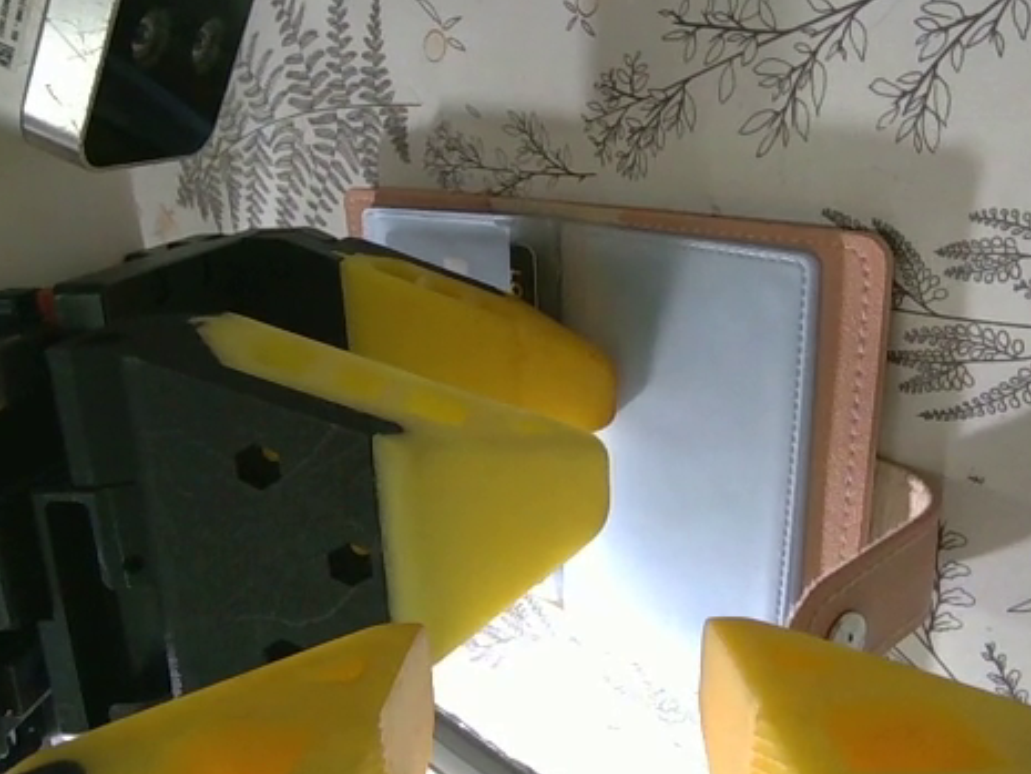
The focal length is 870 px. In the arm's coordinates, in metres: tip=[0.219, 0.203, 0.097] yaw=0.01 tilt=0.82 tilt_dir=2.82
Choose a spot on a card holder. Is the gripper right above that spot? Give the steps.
Card holder: at (848, 522)
Spot straight below the gripper: (901, 462)
Error right in the image ≈ -0.007 m
Error up in the image ≈ -0.012 m
Image right, in the arm's axes = (cos(yaw), sin(yaw)) = (cos(0.01), sin(0.01)) = (1.000, 0.010)
Image up, in the arm's axes = (-sin(yaw), cos(yaw)) = (-0.010, 1.000)
Move = error right × image right + error up × image up = -0.007 × (1.000, 0.010) + (-0.012) × (-0.010, 1.000) = (-0.007, -0.012) m
Goal = tip + move = (0.219, 0.203) + (-0.007, -0.012) = (0.212, 0.191) m
Distance to move = √((-0.007)² + (-0.012)²) = 0.014 m
Lined up (within 0.02 m)? 0.014 < 0.02, so yes
